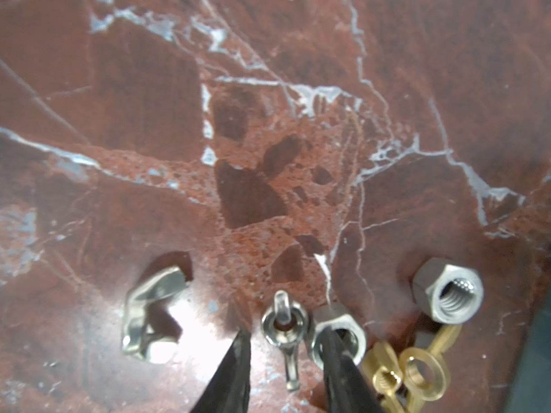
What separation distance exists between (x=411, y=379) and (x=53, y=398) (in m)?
0.156

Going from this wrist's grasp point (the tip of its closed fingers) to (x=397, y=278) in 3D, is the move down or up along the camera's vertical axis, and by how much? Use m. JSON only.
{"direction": "up", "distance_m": 0.020}

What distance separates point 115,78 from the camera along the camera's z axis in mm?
87

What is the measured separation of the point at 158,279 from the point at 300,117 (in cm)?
8.2

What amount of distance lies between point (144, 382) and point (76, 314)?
0.131 ft

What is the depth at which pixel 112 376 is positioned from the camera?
10.3 cm

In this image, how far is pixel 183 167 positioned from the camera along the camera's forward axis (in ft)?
0.304

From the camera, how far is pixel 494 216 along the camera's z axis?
104 millimetres

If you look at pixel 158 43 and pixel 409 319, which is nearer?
pixel 158 43

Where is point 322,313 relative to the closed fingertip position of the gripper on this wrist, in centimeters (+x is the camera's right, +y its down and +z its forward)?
(1.9, -0.7, 0.9)

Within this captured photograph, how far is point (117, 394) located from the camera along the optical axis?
104 mm

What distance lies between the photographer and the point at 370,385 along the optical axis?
0.104m

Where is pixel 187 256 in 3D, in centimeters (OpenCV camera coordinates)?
(-3.6, 1.9, 9.8)

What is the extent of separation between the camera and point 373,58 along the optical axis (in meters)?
0.091

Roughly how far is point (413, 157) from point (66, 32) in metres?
0.137

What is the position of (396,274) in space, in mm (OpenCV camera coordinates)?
(56, 29, 105)

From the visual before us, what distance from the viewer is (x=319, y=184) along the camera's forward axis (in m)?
0.097

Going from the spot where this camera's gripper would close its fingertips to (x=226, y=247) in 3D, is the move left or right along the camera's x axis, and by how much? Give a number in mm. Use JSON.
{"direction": "left", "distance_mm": 23}

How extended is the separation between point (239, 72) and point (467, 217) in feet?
0.377

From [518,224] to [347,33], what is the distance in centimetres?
11.3

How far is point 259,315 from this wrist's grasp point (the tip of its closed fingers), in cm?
1.5

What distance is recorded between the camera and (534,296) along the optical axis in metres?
0.112

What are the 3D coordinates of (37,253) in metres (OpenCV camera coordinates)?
(-0.092, 0.017, 0.094)
